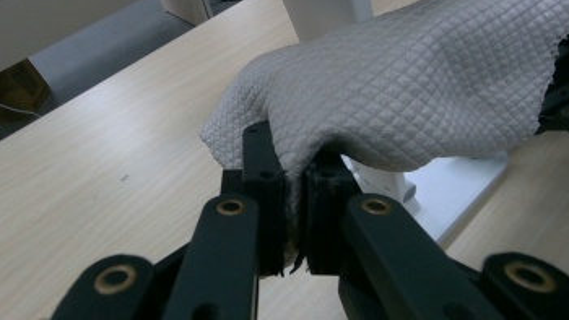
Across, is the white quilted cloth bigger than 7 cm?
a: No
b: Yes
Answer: a
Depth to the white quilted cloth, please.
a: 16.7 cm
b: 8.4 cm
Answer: b
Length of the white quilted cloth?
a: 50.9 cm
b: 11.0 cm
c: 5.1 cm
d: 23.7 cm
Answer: b
